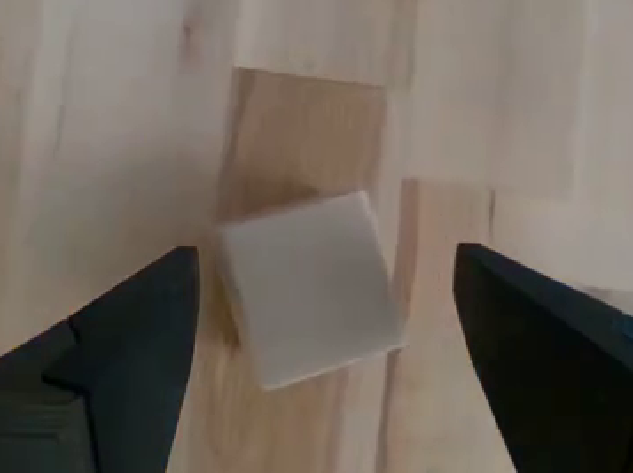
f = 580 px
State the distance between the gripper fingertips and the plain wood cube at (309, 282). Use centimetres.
~0.6 centimetres
